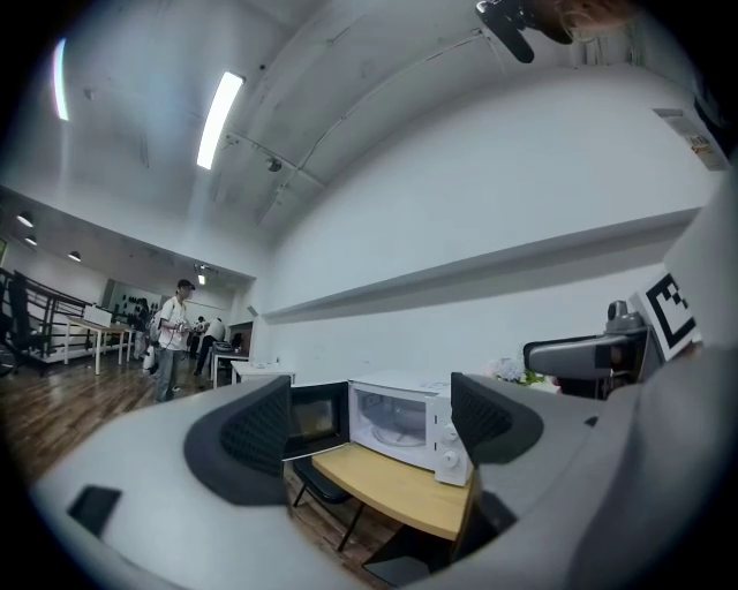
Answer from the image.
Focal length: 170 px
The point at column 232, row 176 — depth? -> 184.0cm
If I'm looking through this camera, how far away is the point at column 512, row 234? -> 58.3cm
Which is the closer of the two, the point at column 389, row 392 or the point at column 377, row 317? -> The point at column 389, row 392
